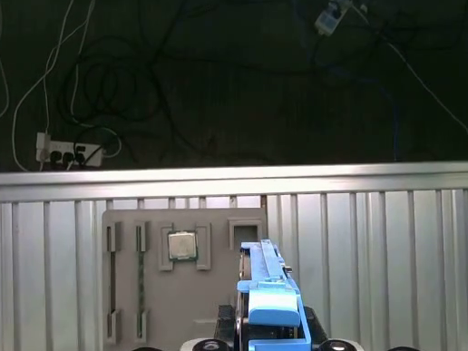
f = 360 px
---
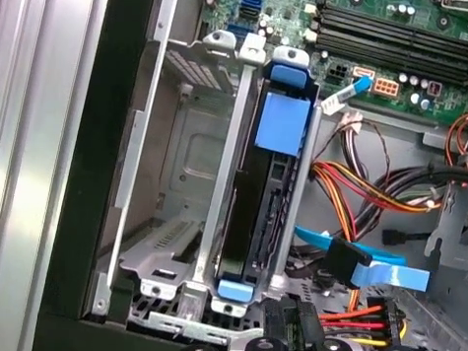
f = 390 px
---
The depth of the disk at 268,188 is 18.9 centimetres.
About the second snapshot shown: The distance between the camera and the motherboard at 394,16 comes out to 30.9 centimetres.
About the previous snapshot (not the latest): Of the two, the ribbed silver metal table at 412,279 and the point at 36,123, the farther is the point at 36,123.
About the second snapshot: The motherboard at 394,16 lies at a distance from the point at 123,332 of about 30.1 centimetres.
